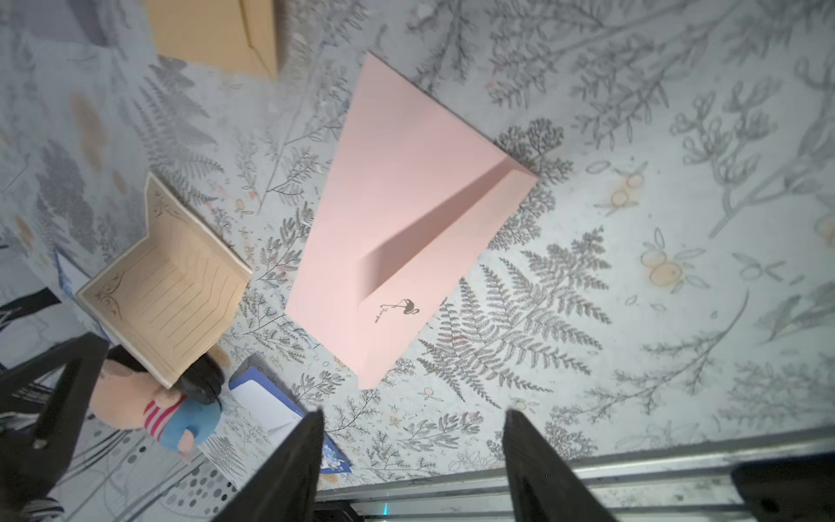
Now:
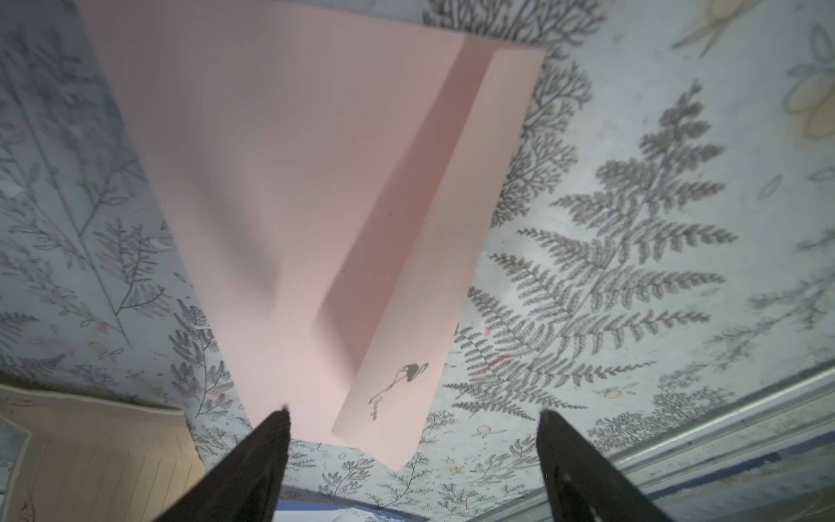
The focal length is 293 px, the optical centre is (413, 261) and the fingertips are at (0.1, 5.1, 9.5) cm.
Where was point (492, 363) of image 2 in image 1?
[454, 338]
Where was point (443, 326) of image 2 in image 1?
[438, 291]
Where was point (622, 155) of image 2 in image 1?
[562, 244]
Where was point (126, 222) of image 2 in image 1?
[312, 150]
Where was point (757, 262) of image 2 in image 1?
[621, 346]
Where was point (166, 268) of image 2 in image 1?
[313, 182]
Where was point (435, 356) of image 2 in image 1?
[425, 309]
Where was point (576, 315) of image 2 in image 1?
[514, 328]
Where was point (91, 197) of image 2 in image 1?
[305, 131]
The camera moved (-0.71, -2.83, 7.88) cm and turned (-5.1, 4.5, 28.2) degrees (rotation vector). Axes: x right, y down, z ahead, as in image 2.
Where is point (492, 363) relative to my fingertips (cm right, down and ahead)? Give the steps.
Same point in image 1: (454, 338)
Lens distortion: small
Corrected for the turn = (454, 338) rotated by (5.1, -4.5, -28.2) degrees = (456, 289)
Parallax in y = 289 − 363 = -74 px
Pixels from centre = 289 − 261 = 28 px
Depth = (focal length × move down − pixels from centre × move ahead) ÷ parallax = (293 × (-2.83) − 28 × 7.88) ÷ (-74) = (-829.19 − 220.64) ÷ (-74) = -1049.83 ÷ (-74) = 14.2 cm
Right of the camera ≈ 3.8 cm
Down from the camera ≈ 4.7 cm
Offset = (right, down, depth) − fingertips = (3.8, 4.7, 14.2) − (0.1, 5.1, 9.5) = (3.7, -0.4, 4.7) cm
If I closed now, would that point be between the fingertips? no
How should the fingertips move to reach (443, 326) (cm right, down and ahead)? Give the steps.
Same point in image 1: (438, 291)
Lens distortion: small
Corrected for the turn = (438, 291) rotated by (5.1, -4.5, -28.2) degrees = (421, 256)
Parallax in y = 256 − 326 = -70 px
Pixels from centre = 256 − 261 = -5 px
Depth = (focal length × move down − pixels from centre × move ahead) ÷ parallax = (293 × (-2.83) − (-5) × 7.88) ÷ (-70) = (-829.19 − (-39.4)) ÷ (-70) = -789.79 ÷ (-70) = 11.3 cm
Right of the camera ≈ 1.2 cm
Down from the camera ≈ 2.3 cm
Offset = (right, down, depth) − fingertips = (1.2, 2.3, 11.3) − (0.1, 5.1, 9.5) = (1.1, -2.8, 1.8) cm
If I closed now, would that point be between the fingertips? no
